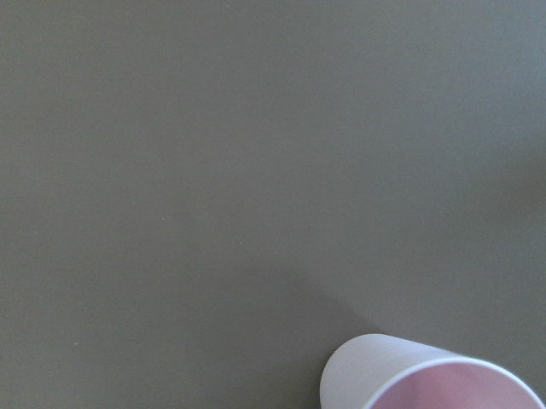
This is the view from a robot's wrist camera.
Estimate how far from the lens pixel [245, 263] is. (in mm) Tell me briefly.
Looking through the camera, pixel [245, 263] is about 217 mm away.
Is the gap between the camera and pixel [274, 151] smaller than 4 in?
No.
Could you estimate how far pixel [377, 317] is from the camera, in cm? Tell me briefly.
The distance from the camera to pixel [377, 317] is 22.2 cm.
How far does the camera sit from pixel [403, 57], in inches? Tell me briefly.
Seen from the camera, pixel [403, 57] lies at a depth of 9.4 in.
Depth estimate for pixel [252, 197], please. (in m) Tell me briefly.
The camera sees pixel [252, 197] at a depth of 0.221 m.
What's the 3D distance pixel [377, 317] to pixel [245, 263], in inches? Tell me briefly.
A string stretched from pixel [377, 317] to pixel [245, 263] would measure 3.1 in.
